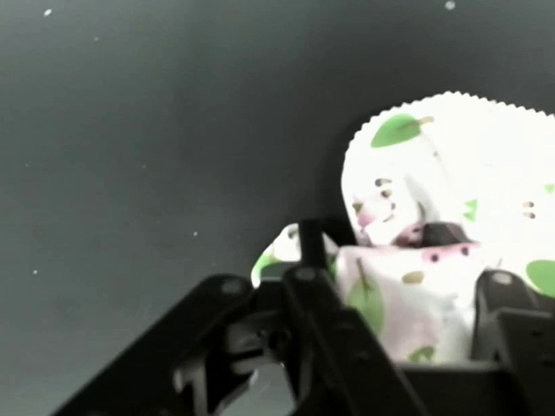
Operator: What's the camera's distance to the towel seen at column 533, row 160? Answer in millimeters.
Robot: Roughly 149 millimeters
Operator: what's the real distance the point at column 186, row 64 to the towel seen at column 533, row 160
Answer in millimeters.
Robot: Roughly 111 millimeters
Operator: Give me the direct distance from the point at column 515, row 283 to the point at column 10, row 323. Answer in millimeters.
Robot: Roughly 187 millimeters
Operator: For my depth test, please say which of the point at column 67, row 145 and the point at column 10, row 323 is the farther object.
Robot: The point at column 10, row 323
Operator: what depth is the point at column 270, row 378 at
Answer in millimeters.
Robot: Roughly 207 millimeters
